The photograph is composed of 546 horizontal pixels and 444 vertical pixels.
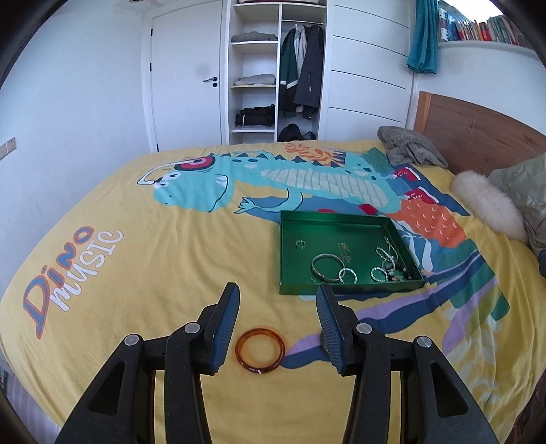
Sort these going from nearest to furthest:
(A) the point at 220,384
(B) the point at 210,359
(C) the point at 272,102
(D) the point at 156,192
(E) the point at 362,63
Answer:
(B) the point at 210,359
(A) the point at 220,384
(D) the point at 156,192
(E) the point at 362,63
(C) the point at 272,102

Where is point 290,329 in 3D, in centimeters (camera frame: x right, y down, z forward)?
(2.1, 15.6, 31.7)

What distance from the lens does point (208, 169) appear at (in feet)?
2.604

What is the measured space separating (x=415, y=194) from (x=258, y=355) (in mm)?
721

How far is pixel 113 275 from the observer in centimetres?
35.9

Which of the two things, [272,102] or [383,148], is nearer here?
[383,148]

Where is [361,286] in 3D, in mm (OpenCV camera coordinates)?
(153, 98, 355)

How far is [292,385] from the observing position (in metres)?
0.245

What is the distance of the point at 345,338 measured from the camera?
0.239 ft

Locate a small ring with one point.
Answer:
[300,243]

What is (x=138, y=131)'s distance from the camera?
1.777 meters

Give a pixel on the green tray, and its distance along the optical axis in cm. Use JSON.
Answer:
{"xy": [347, 221], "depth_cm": 52.9}

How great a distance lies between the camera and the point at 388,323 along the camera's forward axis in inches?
12.56

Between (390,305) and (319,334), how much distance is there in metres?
0.156

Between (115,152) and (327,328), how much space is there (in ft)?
7.500

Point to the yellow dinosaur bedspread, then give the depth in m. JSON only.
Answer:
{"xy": [153, 273], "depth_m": 0.381}

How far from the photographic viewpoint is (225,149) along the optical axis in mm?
1050

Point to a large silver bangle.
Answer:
(327, 267)

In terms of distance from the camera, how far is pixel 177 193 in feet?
2.080

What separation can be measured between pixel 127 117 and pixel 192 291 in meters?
2.251

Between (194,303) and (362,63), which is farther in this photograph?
(362,63)
